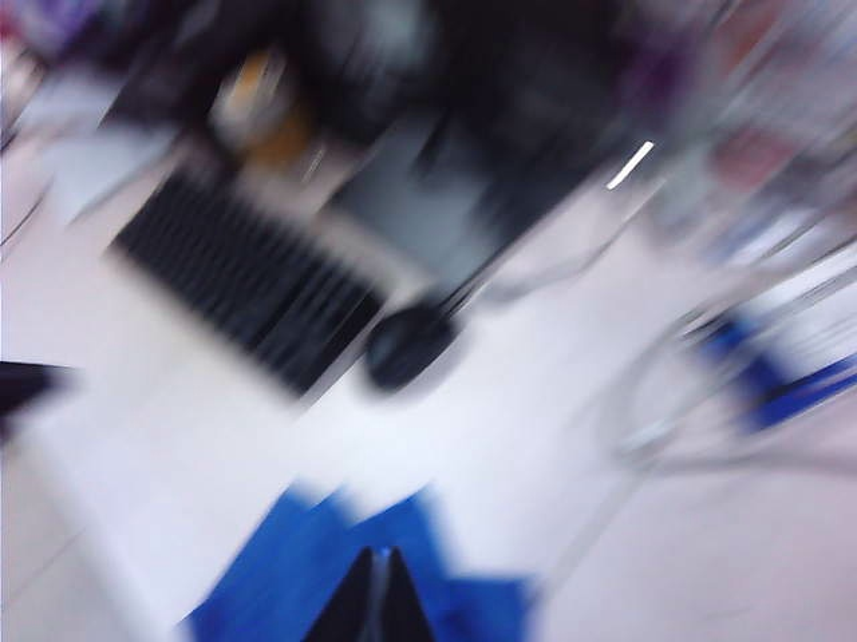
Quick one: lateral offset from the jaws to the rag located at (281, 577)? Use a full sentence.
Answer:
In the left-right direction, the rag located at (281, 577) is displaced from the claw by 0.118 metres left.
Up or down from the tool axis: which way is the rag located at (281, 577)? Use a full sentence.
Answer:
In the gripper's frame, the vertical direction toward the rag located at (281, 577) is down.
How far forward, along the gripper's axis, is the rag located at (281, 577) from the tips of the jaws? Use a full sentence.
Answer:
The forward distance from the fingertips along the gripper's pointing direction to the rag located at (281, 577) is 0.240 metres.
